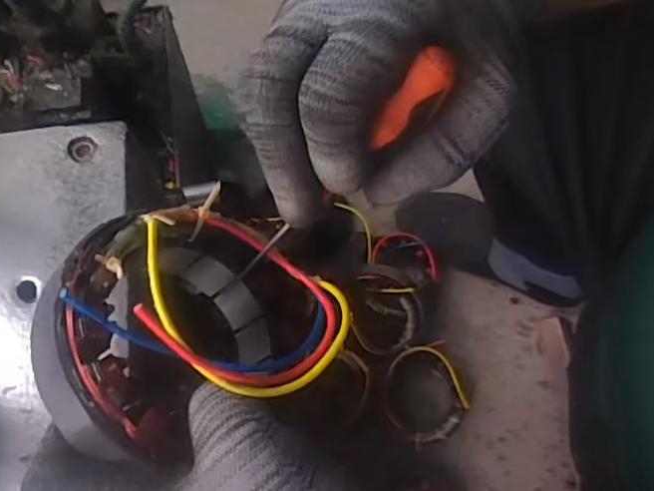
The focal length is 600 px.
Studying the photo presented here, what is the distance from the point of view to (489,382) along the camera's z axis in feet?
2.596

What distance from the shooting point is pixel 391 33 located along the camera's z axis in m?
0.197

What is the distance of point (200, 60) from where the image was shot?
3.209ft

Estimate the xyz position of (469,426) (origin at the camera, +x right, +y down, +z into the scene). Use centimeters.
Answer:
(18.1, 23.1, 77.3)

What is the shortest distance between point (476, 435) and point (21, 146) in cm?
62.5

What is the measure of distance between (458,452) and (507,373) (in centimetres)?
12.2

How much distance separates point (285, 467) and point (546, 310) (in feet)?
2.301

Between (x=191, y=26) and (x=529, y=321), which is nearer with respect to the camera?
(x=529, y=321)

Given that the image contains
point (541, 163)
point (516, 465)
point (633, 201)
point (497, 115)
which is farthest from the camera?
point (516, 465)

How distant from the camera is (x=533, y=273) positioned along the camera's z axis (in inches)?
29.51

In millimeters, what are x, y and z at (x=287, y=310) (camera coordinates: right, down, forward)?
(-19, 32, 290)

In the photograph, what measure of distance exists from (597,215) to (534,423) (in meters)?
0.386

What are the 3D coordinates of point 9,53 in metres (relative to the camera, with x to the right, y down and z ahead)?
(-0.289, -0.175, 0.532)

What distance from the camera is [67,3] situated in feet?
1.847

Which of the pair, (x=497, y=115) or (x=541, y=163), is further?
(x=541, y=163)

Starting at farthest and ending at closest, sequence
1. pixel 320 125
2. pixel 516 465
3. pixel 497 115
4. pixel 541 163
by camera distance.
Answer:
pixel 516 465 → pixel 541 163 → pixel 497 115 → pixel 320 125

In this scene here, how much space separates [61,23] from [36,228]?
0.801 ft

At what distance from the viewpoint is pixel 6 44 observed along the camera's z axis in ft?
1.744

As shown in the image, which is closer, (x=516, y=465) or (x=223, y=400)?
(x=223, y=400)

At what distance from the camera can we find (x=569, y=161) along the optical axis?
52.4 cm

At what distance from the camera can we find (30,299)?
35.9cm

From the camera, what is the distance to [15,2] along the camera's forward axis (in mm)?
477

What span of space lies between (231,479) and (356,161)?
4.53 inches
